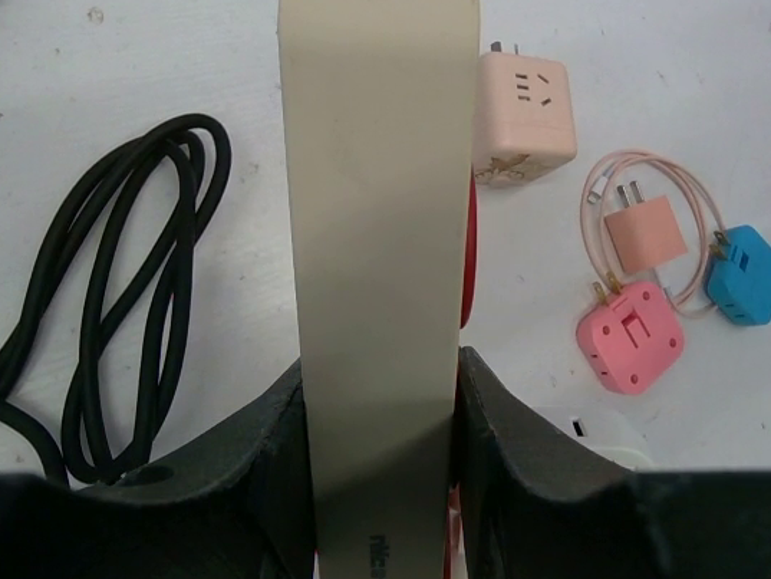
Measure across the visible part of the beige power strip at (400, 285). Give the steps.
Actual span ≈ 2.7 cm
Endpoints: (296, 285), (461, 285)
Apparent span = 461 - 296 = 165 px
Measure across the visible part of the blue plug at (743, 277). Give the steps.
Actual span ≈ 7.2 cm
Endpoints: (735, 324), (753, 229)
Apparent span = √((753 - 735)² + (324 - 229)²) = 97 px
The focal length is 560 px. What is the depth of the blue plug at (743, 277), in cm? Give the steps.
Distance = focal length × actual span / apparent span = 560 × 7.2 / 97 = 41.6 cm
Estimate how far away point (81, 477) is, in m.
0.227
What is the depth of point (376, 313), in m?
0.094
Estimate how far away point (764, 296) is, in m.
0.403
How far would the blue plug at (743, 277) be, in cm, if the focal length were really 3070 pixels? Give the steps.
Distance = focal length × actual span / apparent span = 3070 × 7.2 / 97 = 227.9 cm
